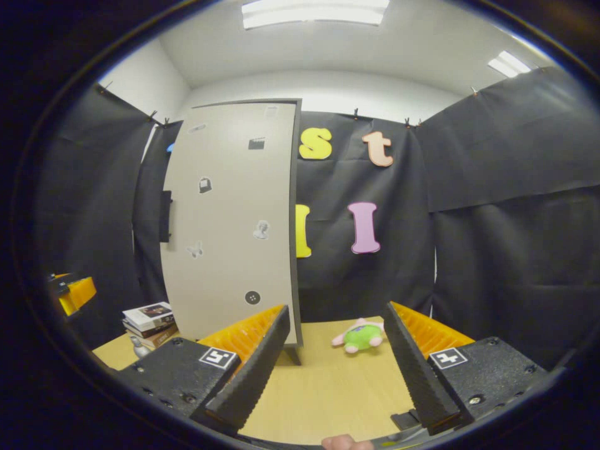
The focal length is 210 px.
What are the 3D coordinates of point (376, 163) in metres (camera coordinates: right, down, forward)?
(0.426, -0.406, 1.032)

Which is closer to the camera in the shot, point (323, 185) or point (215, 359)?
point (215, 359)

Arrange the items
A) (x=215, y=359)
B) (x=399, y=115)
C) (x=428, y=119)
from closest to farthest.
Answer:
(x=215, y=359) → (x=428, y=119) → (x=399, y=115)

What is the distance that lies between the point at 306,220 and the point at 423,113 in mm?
1310

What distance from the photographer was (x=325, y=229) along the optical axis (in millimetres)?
997

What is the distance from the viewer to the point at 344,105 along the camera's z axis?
110.3 centimetres

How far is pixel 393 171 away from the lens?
1.02 metres

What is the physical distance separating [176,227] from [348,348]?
0.69 m

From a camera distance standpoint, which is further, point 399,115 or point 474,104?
point 399,115

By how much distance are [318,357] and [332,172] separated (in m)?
0.99

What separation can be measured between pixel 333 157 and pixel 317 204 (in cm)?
31.7

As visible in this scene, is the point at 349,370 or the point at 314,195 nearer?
the point at 349,370

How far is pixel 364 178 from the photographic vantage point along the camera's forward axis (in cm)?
103.4

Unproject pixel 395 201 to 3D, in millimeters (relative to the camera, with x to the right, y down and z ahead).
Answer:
(537, -154, 1025)

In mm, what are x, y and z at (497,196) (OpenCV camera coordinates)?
(866, -157, 557)

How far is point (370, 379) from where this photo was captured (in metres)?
0.40

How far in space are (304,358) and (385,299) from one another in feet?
2.10

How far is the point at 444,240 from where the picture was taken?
0.90m

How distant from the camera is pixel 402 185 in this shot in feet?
3.40

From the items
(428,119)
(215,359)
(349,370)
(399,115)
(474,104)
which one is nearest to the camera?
(215,359)

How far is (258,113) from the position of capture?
509mm

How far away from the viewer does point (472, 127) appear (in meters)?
0.61

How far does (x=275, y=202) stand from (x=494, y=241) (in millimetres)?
951
